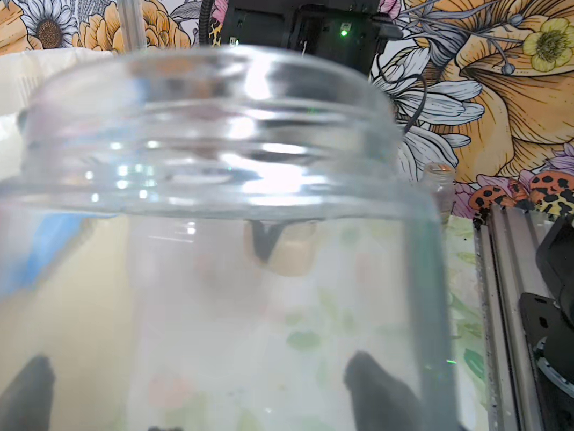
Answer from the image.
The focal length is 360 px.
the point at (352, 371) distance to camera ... 9.5 centimetres
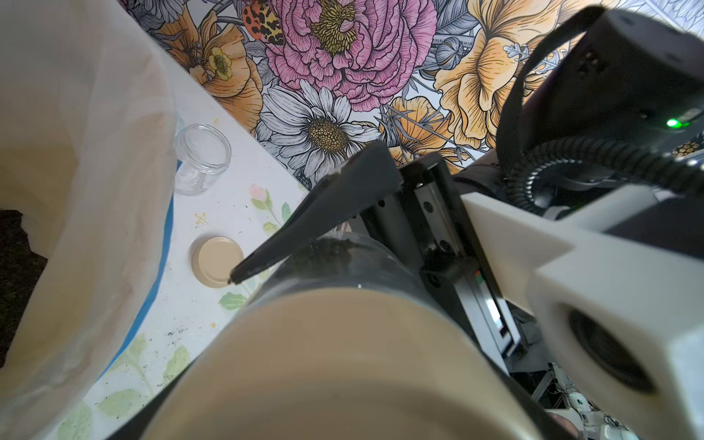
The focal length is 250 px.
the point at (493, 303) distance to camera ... 12.2 centimetres
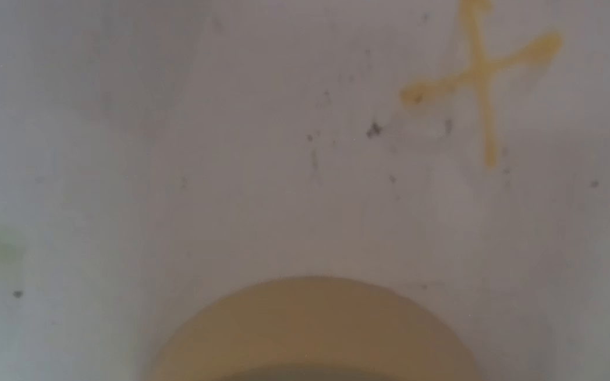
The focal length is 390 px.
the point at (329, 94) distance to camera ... 7.0 centimetres
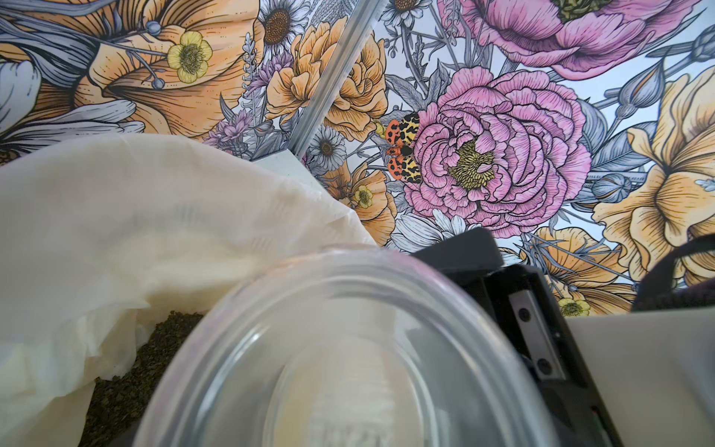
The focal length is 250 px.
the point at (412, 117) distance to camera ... 56.9 centimetres
